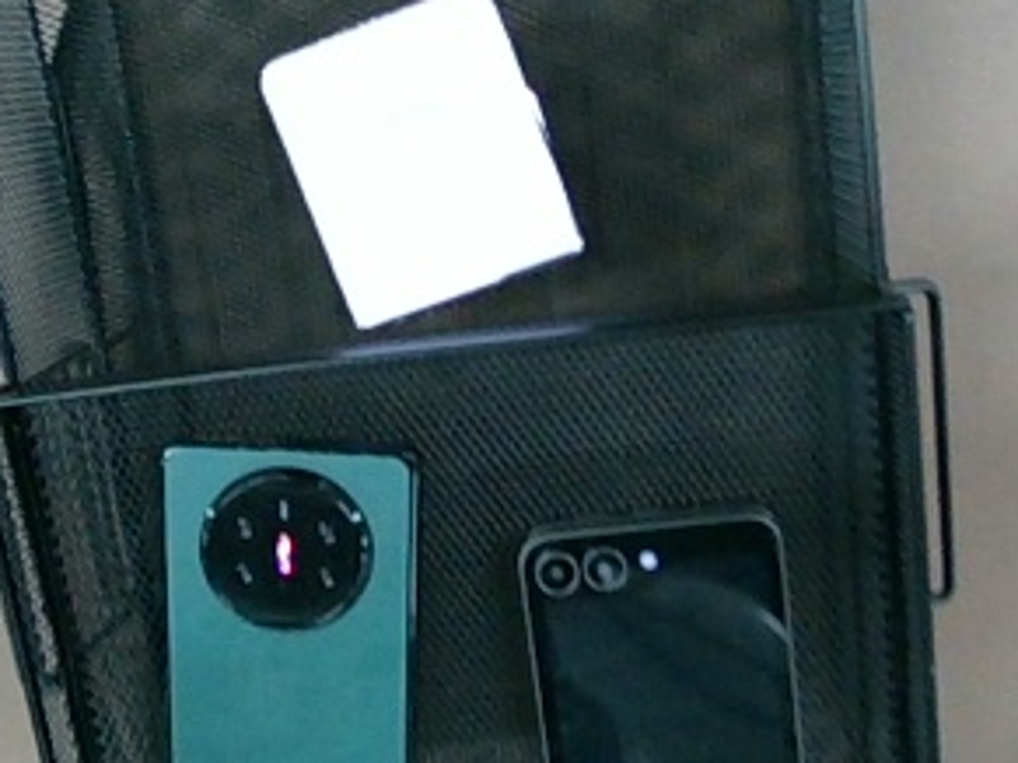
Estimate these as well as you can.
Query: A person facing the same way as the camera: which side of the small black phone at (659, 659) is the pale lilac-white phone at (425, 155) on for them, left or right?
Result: left
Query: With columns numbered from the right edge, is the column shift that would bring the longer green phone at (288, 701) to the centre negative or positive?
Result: negative
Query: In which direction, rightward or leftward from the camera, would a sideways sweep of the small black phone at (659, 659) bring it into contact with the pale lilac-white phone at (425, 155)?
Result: leftward
